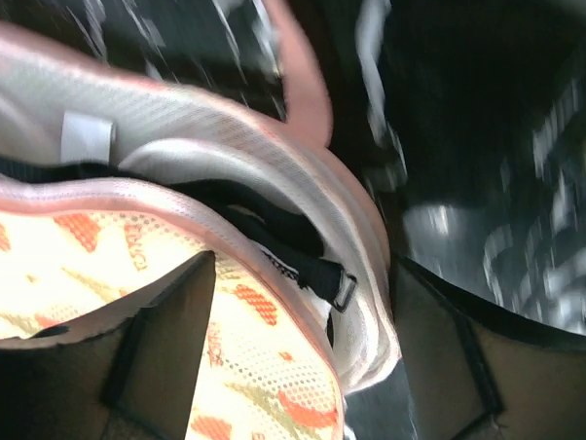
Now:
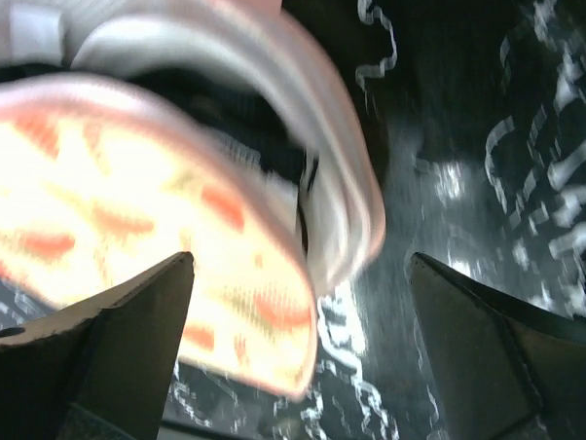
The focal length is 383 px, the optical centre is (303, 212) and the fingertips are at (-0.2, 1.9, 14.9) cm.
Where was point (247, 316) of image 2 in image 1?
[269, 411]
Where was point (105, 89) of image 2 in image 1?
[150, 191]
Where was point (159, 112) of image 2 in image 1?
[200, 216]
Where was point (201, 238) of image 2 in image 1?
[230, 332]
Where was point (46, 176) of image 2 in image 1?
[79, 267]
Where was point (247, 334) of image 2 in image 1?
[268, 430]
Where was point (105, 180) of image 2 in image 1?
[140, 273]
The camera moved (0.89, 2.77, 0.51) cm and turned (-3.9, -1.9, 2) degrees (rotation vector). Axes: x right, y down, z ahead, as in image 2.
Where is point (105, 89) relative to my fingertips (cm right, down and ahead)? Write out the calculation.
Match in image 1: (150, 191)
Lens distortion: small
Corrected for the turn = (150, 191) rotated by (3.9, 1.9, -2) degrees = (163, 170)
Parallax in y = 170 - 89 = 81 px
Pixels from centre = 170 - 212 = -42 px
Depth = (focal length * move down - pixels from centre * move ahead) / parallax = (383 * 2.77 - (-42) * 0.51) / 81 = (1060.91 - (-21.42)) / 81 = 1082.33 / 81 = 13.4 cm
Right of the camera = (x - centre x) * depth / focal length = (105 - 303) * 13.4 / 383 = -6.9 cm
Down from the camera = (y - centre y) * depth / focal length = (89 - 212) * 13.4 / 383 = -4.3 cm
From the fingertips = (right, down, depth) - fingertips = (-6.9, -4.3, 13.4) - (-0.2, 1.9, 14.9) = (-6.7, -6.2, -1.5) cm
Between the fingers? no
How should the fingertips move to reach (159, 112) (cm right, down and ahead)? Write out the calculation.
Match in image 1: (200, 216)
Lens distortion: small
Corrected for the turn = (200, 216) rotated by (3.9, 1.9, -2) degrees = (213, 193)
Parallax in y = 193 - 112 = 81 px
Pixels from centre = 193 - 212 = -19 px
Depth = (focal length * move down - pixels from centre * move ahead) / parallax = (383 * 2.77 - (-19) * 0.51) / 81 = (1060.91 - (-9.69)) / 81 = 1070.6 / 81 = 13.2 cm
Right of the camera = (x - centre x) * depth / focal length = (159 - 303) * 13.2 / 383 = -5.0 cm
Down from the camera = (y - centre y) * depth / focal length = (112 - 212) * 13.2 / 383 = -3.4 cm
From the fingertips = (right, down, depth) - fingertips = (-5.0, -3.4, 13.2) - (-0.2, 1.9, 14.9) = (-4.8, -5.3, -1.7) cm
Between the fingers? no
